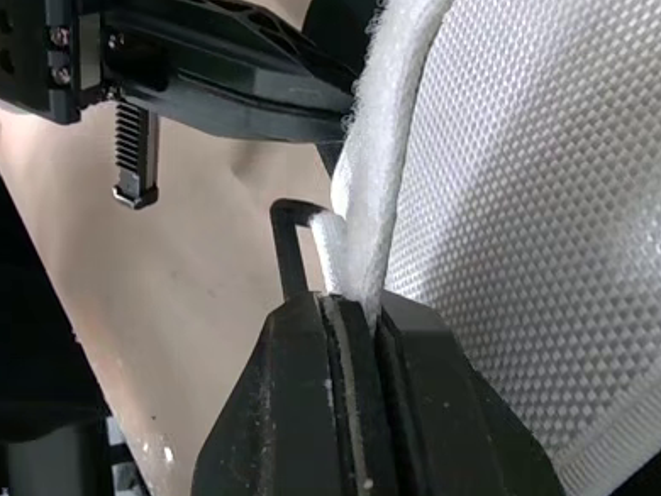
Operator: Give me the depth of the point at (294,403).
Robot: approximately 64 mm
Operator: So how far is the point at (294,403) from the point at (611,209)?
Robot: approximately 56 mm
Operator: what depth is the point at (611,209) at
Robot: approximately 94 mm
